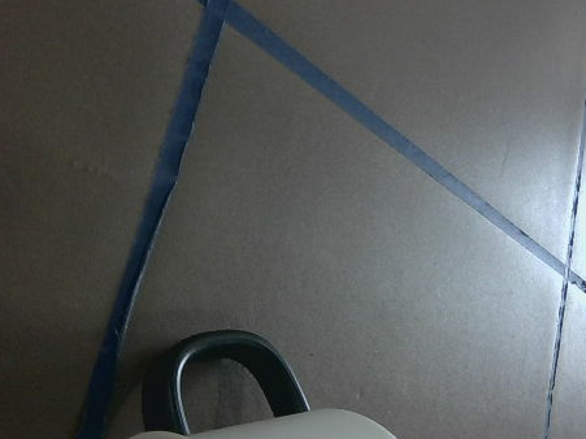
Prompt: Is the distance from the camera to pixel (481, 313) greater than the distance to pixel (224, 199)?
Response: Yep

Prompt: Is the distance from the camera to pixel (56, 117) greater than the distance to pixel (354, 240)?
Response: Nope

Prompt: Is the distance from the camera to pixel (76, 314) greater than the distance to pixel (417, 233)?
Response: Nope

Prompt: Tell me the distance from the viewpoint to pixel (516, 42). [inches] Digits only.
Response: 17

